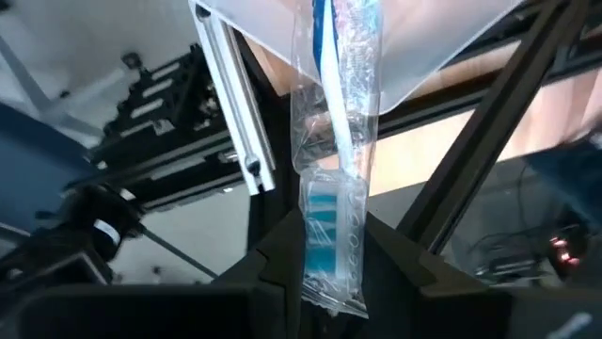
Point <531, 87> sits 18.1 cm from the camera.
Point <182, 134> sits 32.2 cm from the camera.
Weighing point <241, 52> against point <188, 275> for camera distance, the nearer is point <241, 52>.
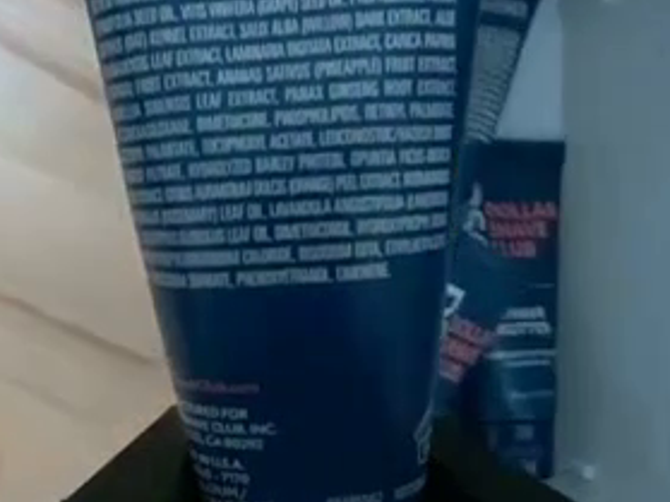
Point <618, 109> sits 22.6 cm from the camera.
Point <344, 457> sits 7.7 cm from the camera.
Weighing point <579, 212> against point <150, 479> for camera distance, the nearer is point <150, 479>.
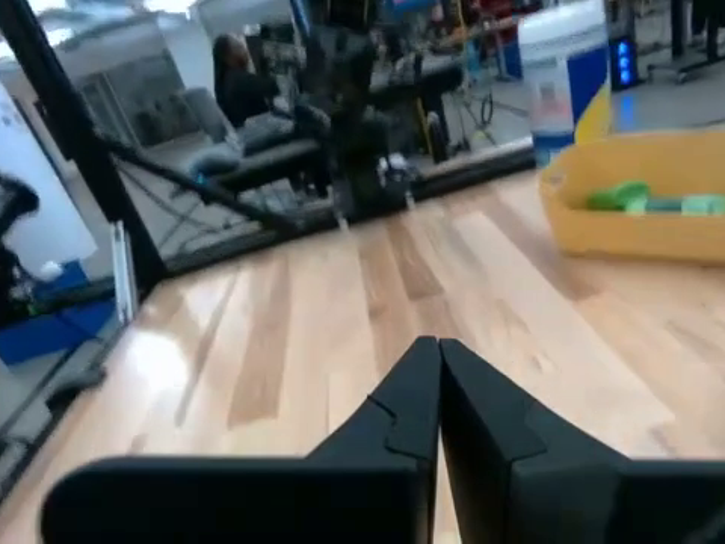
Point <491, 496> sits 6.7 cm from the camera.
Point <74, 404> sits 52.9 cm from the camera.
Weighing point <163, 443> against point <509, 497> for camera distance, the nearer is point <509, 497>.
